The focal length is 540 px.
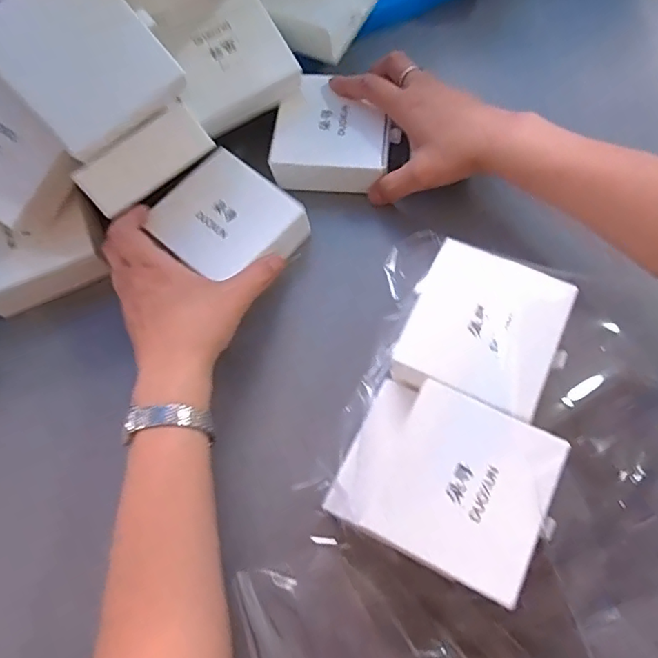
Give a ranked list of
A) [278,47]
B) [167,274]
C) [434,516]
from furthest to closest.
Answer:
[278,47], [167,274], [434,516]

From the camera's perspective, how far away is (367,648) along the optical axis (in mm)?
341

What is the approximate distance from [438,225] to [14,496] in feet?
1.265

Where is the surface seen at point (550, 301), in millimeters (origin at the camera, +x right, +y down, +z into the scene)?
(140, -18, 328)

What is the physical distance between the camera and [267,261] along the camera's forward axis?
40.9 cm

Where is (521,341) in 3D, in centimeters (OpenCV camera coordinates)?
(11.9, 0.7, 32.3)

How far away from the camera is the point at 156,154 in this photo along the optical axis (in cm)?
39.6

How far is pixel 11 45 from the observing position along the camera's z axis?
343mm

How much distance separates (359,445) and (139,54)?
11.57 inches

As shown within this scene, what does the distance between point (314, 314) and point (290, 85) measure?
0.191 meters

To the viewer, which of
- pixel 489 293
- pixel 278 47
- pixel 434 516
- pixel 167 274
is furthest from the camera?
pixel 278 47

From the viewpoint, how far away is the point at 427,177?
1.303 ft

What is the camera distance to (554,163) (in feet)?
1.119

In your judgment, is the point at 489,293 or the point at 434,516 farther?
the point at 489,293

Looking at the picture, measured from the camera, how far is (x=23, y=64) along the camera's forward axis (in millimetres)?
347

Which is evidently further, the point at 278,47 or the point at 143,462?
the point at 278,47

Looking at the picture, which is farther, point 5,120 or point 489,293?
point 5,120

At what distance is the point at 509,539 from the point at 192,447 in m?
0.185

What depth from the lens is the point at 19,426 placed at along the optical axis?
0.429 meters

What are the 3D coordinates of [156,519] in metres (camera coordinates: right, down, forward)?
(-0.089, 0.099, 0.297)

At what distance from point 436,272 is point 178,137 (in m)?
0.211

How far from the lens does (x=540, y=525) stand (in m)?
0.287
